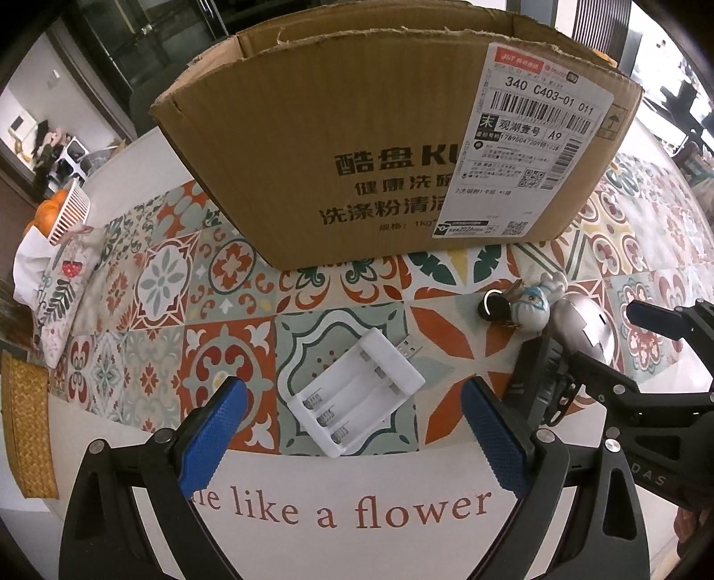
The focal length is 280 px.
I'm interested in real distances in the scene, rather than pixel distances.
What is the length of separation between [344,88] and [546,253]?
195 mm

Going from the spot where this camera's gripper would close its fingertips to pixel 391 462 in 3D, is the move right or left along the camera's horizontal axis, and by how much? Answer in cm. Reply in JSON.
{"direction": "right", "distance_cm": 2.4}

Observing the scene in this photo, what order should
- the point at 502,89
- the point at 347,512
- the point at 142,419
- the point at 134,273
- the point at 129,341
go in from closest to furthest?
the point at 502,89 → the point at 347,512 → the point at 142,419 → the point at 129,341 → the point at 134,273

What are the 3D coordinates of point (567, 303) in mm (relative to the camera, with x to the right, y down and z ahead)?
(142, 0, 143)

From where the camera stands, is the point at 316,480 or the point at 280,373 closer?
the point at 316,480

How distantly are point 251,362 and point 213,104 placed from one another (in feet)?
0.546

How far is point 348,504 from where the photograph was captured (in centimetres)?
14.6

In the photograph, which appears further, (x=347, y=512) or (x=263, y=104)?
(x=347, y=512)

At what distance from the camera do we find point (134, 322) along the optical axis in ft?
0.729

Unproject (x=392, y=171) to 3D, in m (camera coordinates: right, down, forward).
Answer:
(0.018, -0.061, 0.116)

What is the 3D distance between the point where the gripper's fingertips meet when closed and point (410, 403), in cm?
5.6

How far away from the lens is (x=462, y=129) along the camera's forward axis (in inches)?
3.60

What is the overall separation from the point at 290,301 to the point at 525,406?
172 mm

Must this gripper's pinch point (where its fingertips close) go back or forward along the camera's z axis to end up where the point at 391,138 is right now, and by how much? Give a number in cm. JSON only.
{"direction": "back", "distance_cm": 3.2}

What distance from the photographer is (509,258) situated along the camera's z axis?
0.606ft

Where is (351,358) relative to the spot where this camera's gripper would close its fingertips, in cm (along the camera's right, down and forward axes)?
(-0.1, 0.0, 3.9)

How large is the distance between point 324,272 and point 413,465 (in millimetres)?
149

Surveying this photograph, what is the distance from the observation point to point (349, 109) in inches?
3.31

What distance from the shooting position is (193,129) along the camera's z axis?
8.0 cm

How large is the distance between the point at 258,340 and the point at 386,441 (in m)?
0.115

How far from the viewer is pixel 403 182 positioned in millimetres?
123

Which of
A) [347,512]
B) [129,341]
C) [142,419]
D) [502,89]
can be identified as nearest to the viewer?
[502,89]

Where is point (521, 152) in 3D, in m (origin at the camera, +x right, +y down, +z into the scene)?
(0.081, -0.073, 0.099)

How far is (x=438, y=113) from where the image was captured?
86 millimetres

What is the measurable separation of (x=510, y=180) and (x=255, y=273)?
0.194 meters

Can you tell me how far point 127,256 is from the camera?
261mm
